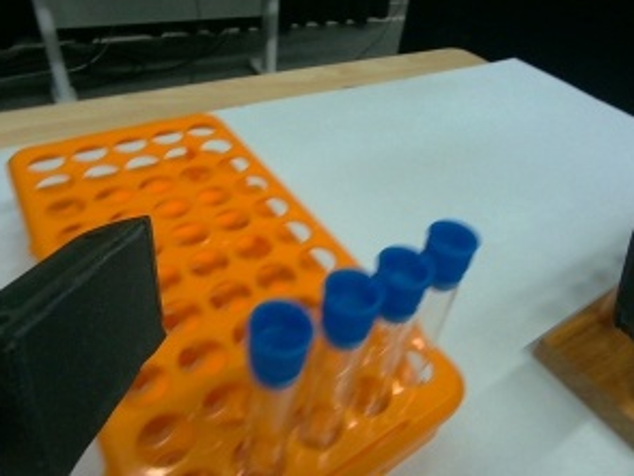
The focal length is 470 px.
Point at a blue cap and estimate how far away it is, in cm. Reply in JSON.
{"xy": [281, 330], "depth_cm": 11.3}
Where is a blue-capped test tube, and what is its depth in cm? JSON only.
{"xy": [354, 291], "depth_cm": 12.5}
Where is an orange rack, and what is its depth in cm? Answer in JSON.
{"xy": [249, 253], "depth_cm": 22.9}
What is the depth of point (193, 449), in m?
0.152
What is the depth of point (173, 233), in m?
0.227
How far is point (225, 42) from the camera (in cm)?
216.4
